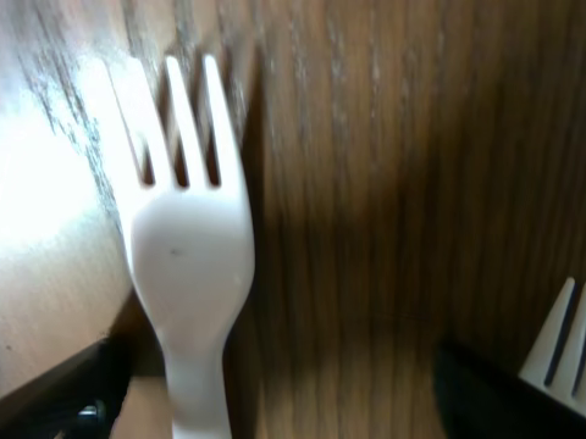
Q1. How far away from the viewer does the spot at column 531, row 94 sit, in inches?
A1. Around 2.8 inches.

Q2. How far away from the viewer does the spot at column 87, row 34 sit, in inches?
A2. Around 2.6 inches.

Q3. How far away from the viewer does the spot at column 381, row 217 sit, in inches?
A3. Around 3.2 inches.

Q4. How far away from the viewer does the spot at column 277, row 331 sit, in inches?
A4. Around 3.6 inches.

